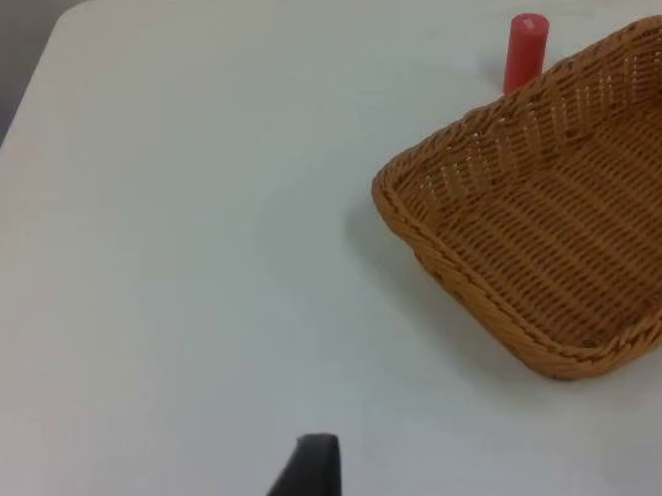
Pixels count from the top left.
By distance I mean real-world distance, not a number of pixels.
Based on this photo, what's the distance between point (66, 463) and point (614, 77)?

45.5 cm

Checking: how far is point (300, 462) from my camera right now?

13.1 cm

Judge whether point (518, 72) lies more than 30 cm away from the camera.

Yes

